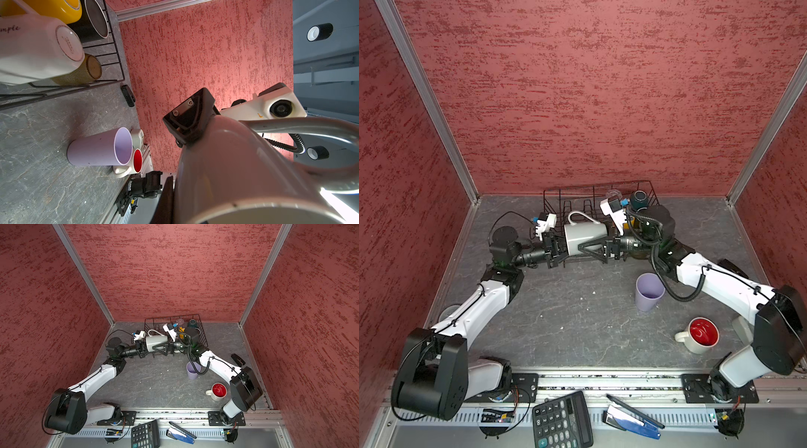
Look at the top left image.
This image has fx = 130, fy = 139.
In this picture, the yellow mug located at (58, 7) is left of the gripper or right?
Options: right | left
left
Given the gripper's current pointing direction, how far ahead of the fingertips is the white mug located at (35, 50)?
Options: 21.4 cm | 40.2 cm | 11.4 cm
11.4 cm
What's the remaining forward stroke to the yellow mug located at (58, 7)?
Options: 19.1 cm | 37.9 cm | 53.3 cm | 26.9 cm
19.1 cm
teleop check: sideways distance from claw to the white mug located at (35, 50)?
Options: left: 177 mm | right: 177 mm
left: 177 mm
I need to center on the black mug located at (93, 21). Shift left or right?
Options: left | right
left
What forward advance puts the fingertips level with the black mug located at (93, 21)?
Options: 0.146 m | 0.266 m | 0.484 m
0.266 m
